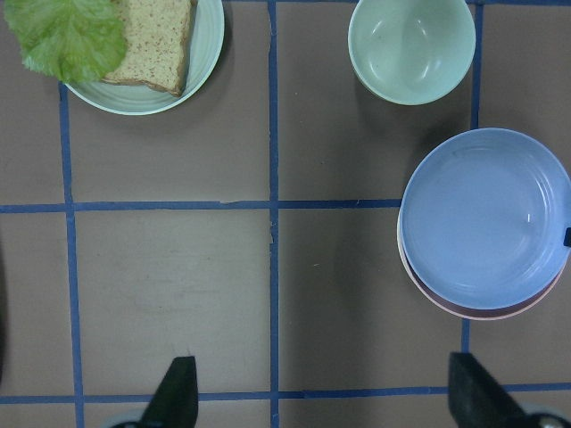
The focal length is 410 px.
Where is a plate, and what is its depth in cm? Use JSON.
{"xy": [486, 204], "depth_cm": 50.3}
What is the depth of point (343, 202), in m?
0.50
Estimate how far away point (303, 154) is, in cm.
49.5
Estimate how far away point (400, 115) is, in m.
0.49
